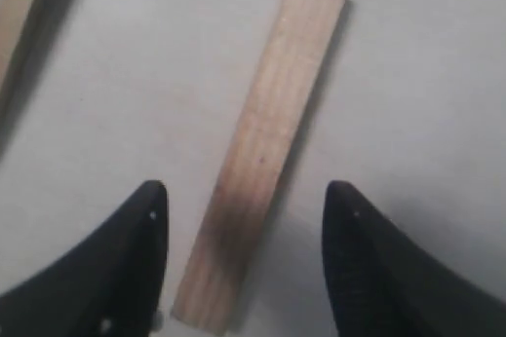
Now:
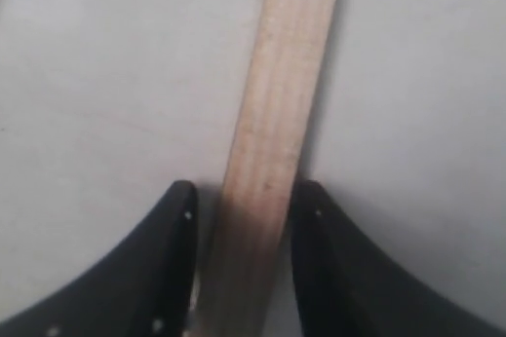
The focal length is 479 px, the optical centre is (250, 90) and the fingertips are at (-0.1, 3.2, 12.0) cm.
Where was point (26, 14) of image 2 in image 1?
[105, 6]
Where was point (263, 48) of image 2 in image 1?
[274, 42]
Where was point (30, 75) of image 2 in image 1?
[104, 57]
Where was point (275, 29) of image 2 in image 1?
[286, 28]
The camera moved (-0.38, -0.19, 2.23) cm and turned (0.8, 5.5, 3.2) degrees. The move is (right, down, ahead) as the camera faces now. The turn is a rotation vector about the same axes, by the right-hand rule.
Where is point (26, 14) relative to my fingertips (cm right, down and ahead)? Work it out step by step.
Same point in image 1: (105, 6)
Lens distortion: small
With the camera's turn undone = (105, 6) rotated by (-0.8, -5.5, -3.2) degrees = (49, 20)
Disparity in x = 49 - 26 = 23 px
Pixels from centre = 49 - 250 = -201 px
Depth = (focal length × move right - pixels from centre × move ahead) / disparity = (479 × (-0.38) - (-201) × 2.23) / 23 = (-182.02 - (-448.23)) / 23 = 266.21 / 23 = 11.6 cm
Right of the camera = (x - centre x) × depth / focal length = (26 - 250) × 11.6 / 479 = -5.4 cm
Down from the camera = (y - centre y) × depth / focal length = (14 - 90) × 11.6 / 479 = -1.8 cm
From the fingertips = (right, down, depth) - fingertips = (-5.4, -1.8, 11.6) - (-0.1, 3.2, 12.0) = (-5.3, -5.0, -0.4) cm
Between the fingers? no
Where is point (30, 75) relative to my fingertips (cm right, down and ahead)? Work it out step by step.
Same point in image 1: (104, 57)
Lens distortion: small, but there's too little parallax to triangulate reliably
Depth by eye ≈ 12.4 cm
Right of the camera = (x - centre x) × depth / focal length = (30 - 250) × 12.4 / 479 = -5.7 cm
Down from the camera = (y - centre y) × depth / focal length = (75 - 90) × 12.4 / 479 = -0.4 cm
From the fingertips = (right, down, depth) - fingertips = (-5.7, -0.4, 12.4) - (-0.1, 3.2, 12.0) = (-5.6, -3.6, 0.4) cm
Between the fingers? no
